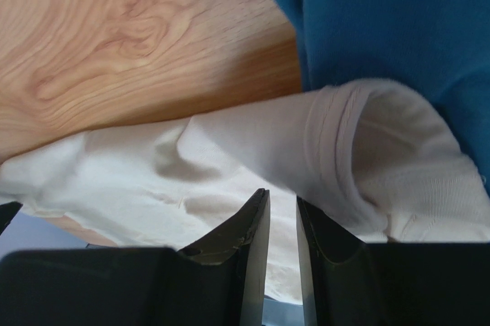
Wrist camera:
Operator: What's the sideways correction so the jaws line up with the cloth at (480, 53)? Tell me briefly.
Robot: That's 0.06 m right.
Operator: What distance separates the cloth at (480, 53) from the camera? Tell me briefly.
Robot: Close to 0.09 m.
